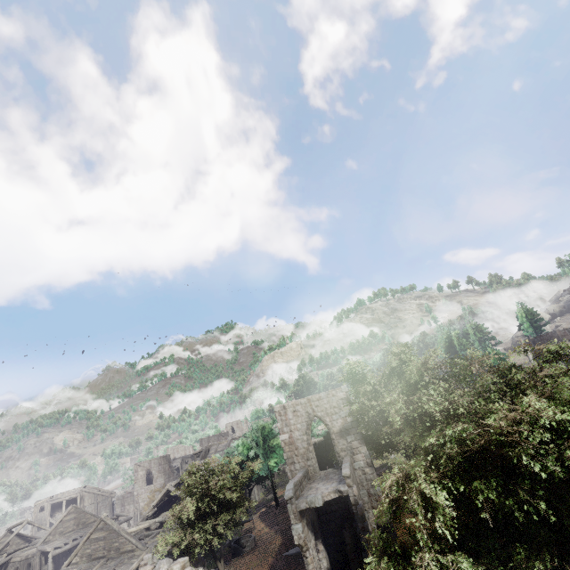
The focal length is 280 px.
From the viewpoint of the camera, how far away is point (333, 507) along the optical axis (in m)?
19.6

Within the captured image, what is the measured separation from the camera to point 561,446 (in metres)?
6.56

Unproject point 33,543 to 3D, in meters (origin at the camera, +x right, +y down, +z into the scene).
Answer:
(-36.50, 37.53, 41.34)

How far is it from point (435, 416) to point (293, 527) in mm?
11342

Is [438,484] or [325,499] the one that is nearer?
[438,484]

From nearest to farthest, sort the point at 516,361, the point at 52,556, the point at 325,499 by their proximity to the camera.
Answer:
the point at 325,499
the point at 52,556
the point at 516,361

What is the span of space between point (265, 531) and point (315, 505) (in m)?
14.9

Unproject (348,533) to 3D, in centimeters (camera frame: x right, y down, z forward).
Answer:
(403, 1568, 1802)

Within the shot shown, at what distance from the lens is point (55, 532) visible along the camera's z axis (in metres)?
36.8

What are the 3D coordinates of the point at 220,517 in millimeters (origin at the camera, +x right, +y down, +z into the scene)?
(-4570, 16421, 20172)

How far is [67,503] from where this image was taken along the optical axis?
5559cm

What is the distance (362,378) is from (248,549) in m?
16.3

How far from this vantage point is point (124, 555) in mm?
24391

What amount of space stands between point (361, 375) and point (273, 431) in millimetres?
14388

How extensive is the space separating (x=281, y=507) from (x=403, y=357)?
69.7ft

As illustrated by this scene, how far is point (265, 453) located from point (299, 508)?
59.5 feet

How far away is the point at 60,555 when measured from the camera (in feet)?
118

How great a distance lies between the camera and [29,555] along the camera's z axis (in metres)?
34.4

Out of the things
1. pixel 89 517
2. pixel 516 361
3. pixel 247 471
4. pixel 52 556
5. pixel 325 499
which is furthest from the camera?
pixel 516 361

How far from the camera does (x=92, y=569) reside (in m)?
23.8

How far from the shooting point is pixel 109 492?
196 feet

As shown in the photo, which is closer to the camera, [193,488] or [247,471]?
[193,488]

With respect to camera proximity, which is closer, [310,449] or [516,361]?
[310,449]
